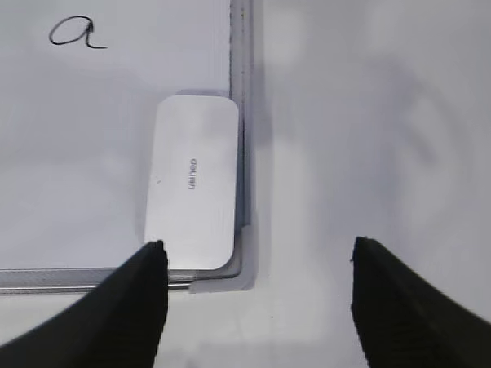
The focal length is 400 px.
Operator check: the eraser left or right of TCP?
Left
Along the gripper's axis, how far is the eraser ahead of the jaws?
167 millimeters
